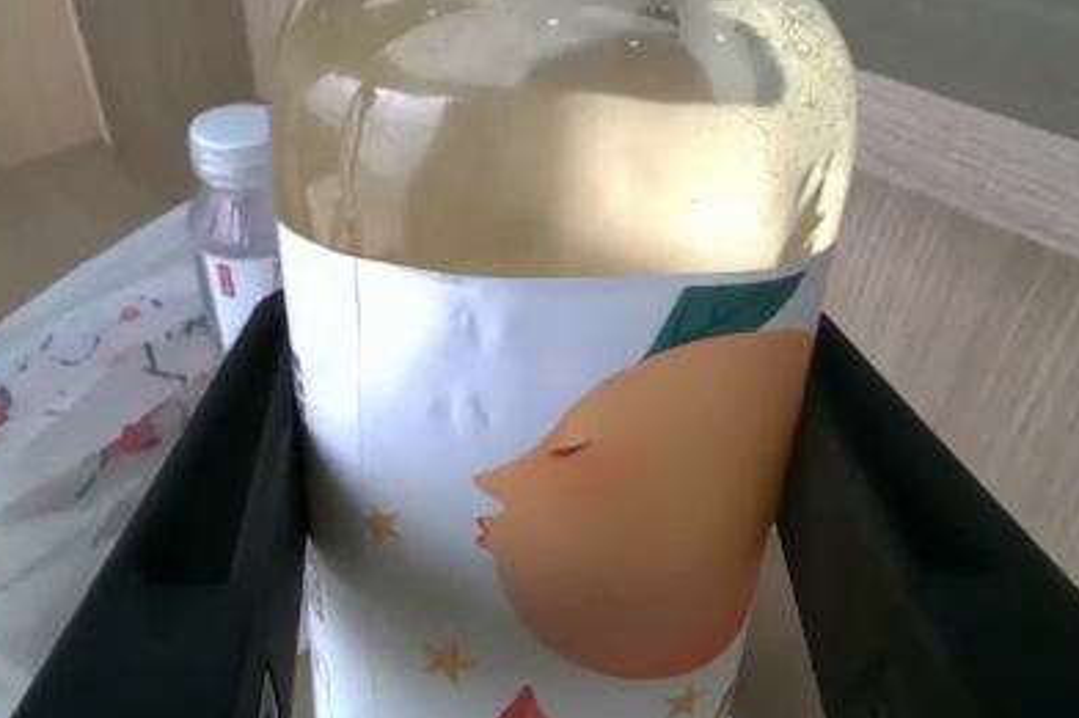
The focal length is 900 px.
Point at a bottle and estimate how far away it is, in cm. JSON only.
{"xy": [568, 94], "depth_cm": 7.7}
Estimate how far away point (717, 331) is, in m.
0.085
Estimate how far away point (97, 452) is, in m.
0.448
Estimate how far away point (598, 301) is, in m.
0.081
